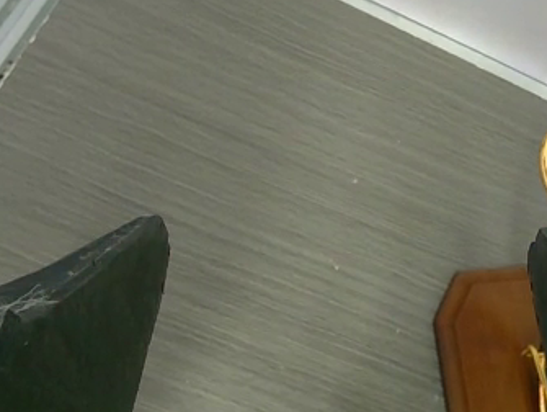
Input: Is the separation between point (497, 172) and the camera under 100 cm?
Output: Yes
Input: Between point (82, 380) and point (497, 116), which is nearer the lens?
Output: Point (82, 380)
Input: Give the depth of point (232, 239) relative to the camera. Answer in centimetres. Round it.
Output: Approx. 48 cm
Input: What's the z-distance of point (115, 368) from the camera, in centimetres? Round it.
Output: Approx. 12 cm
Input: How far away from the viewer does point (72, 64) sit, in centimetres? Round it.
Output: Approx. 50 cm
